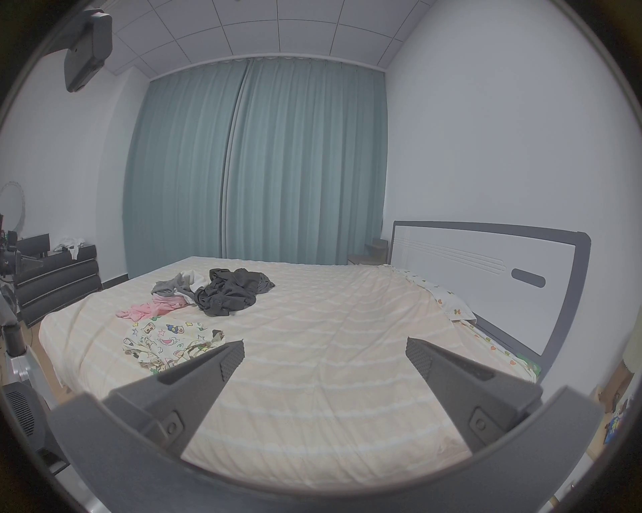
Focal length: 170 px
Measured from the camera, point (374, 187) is 1.82 meters away.
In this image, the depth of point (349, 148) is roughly 1.69 meters.
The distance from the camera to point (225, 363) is 0.07 meters.
